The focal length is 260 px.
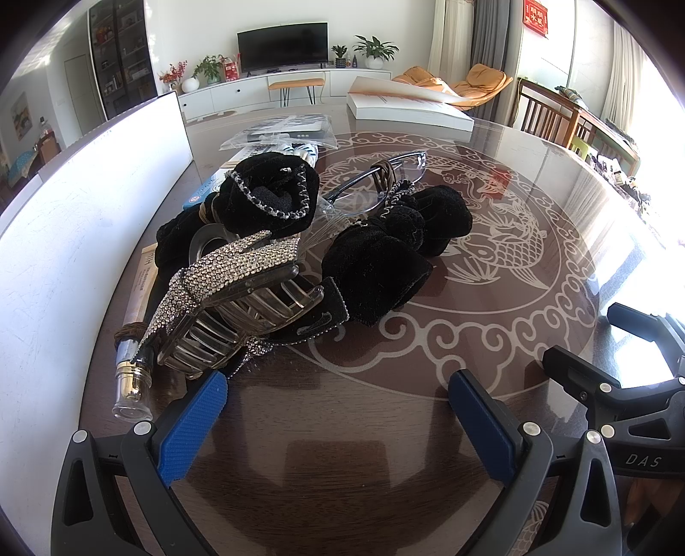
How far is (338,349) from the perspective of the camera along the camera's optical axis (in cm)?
12.7

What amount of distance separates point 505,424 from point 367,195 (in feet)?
0.613

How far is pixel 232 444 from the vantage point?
98 millimetres

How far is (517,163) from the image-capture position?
0.287 m

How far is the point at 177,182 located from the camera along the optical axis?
0.784 ft

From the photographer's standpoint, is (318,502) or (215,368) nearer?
(318,502)

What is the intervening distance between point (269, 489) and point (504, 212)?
0.270 m

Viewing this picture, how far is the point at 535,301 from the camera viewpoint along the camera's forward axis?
0.465 feet

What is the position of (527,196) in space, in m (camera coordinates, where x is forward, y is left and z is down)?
(0.226, -0.219, -0.115)

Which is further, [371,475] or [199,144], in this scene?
[199,144]

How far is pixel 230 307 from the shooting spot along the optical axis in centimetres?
9.1

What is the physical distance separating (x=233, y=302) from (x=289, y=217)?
44mm

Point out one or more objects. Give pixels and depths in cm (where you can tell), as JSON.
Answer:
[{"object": "glasses", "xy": [377, 184]}, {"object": "black velvet bow", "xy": [398, 252], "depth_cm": 11.2}, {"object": "small bottle", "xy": [133, 380], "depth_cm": 9.2}, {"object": "white board", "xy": [86, 222]}, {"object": "black velvet scrunchie", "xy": [270, 192], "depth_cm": 11.1}, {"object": "table", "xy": [492, 325], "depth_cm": 13.3}]

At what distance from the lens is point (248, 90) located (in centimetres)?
191.0

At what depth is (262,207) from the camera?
0.329 ft

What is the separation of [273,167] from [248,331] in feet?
0.259

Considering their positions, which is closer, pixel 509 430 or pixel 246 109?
pixel 509 430

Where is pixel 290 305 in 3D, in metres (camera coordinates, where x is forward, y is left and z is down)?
(0.097, 0.016, 0.003)
